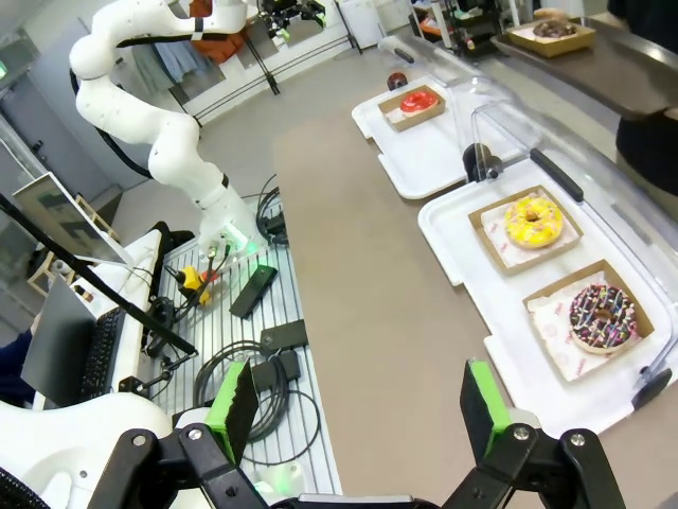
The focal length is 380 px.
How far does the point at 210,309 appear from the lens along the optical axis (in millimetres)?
980

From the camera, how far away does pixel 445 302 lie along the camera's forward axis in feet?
1.811

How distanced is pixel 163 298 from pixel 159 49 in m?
3.477

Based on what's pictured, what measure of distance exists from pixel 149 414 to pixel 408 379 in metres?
0.330

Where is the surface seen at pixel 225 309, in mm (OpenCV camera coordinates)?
(-297, 119, 956)

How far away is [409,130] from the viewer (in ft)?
2.802

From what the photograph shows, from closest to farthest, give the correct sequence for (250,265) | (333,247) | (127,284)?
(333,247), (250,265), (127,284)

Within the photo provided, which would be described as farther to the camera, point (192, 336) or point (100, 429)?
point (192, 336)

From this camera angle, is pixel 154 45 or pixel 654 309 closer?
pixel 654 309

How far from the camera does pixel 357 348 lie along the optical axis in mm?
566

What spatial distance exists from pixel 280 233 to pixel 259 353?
14.04 inches

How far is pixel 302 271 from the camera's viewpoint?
715 mm

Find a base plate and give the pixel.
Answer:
[254, 362]

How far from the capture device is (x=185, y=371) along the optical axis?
34.55 inches

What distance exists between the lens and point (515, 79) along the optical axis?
241.1 centimetres

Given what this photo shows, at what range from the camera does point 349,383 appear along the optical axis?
0.533 metres

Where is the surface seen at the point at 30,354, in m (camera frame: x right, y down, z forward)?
(-0.755, 0.223, 0.697)

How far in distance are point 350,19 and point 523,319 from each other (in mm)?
3881

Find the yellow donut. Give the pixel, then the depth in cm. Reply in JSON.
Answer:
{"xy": [534, 222], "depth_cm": 53.8}
